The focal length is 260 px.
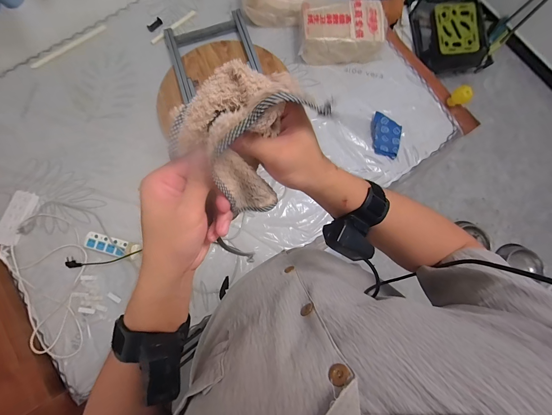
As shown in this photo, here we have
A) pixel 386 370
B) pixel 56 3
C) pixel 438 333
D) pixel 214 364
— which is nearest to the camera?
pixel 386 370

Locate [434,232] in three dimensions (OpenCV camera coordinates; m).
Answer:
(0.211, 0.034, 0.351)

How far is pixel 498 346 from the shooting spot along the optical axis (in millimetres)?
206

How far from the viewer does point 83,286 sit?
99.9 centimetres

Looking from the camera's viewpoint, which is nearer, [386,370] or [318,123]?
[386,370]

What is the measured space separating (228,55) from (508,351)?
145.4cm

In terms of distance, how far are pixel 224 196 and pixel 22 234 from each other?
1.231 metres

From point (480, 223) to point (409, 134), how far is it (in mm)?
859

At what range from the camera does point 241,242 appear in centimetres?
110.2

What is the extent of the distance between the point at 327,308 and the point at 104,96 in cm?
136.7

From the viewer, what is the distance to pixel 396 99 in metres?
1.287

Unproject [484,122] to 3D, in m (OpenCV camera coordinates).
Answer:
(1.454, -0.594, 1.835)

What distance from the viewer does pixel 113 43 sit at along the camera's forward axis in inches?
50.51

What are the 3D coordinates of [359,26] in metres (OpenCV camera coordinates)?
(0.383, -0.833, 1.214)

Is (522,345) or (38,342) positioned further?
(38,342)

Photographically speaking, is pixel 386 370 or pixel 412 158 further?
pixel 412 158

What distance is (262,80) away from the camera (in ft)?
0.719

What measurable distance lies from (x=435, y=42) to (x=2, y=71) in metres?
2.471

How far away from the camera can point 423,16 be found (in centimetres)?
183.8

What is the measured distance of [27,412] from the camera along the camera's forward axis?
2.531 ft

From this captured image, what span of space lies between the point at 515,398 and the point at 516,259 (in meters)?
1.873

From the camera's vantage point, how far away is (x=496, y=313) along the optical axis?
0.241m

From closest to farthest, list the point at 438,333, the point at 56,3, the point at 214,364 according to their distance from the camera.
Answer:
the point at 438,333 → the point at 214,364 → the point at 56,3
